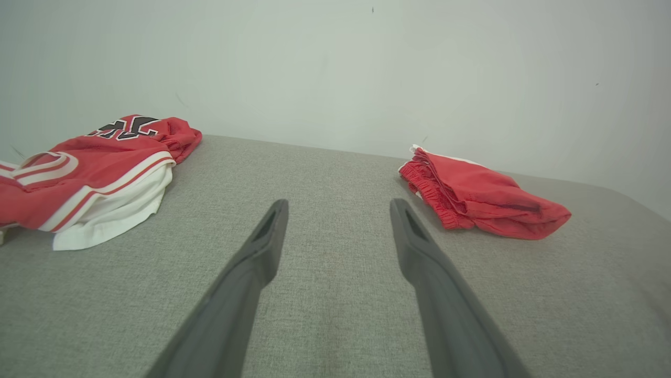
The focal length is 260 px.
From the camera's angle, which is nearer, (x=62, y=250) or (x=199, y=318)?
(x=199, y=318)

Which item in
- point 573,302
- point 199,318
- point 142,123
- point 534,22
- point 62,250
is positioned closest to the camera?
point 199,318

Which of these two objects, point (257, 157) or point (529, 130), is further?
point (529, 130)

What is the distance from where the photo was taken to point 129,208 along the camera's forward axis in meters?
0.237

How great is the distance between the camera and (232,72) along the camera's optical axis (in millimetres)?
540

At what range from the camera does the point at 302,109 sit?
1.910 ft

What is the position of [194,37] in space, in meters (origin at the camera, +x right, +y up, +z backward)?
(-0.294, 0.334, -0.505)

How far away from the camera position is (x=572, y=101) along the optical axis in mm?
582

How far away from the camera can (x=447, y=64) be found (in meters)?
0.541

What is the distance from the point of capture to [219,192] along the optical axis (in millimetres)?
290

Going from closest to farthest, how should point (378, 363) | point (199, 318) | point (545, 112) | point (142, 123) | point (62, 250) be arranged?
point (199, 318) < point (378, 363) < point (62, 250) < point (142, 123) < point (545, 112)

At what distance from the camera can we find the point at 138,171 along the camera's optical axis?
26.2 cm

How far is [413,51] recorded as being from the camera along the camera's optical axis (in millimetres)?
527

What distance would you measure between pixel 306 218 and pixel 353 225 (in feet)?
0.165

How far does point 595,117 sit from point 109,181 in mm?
962

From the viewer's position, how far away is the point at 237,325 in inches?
2.55

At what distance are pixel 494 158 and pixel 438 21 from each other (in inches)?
14.19

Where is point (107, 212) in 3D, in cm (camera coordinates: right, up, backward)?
(-21.2, -1.2, -22.5)

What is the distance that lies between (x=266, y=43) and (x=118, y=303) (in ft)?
1.711

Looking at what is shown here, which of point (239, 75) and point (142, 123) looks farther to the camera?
point (239, 75)

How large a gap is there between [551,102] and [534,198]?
0.490 metres

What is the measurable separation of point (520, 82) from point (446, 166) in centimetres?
41.7

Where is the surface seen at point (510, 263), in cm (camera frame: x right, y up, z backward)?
(17.9, -6.6, -25.6)
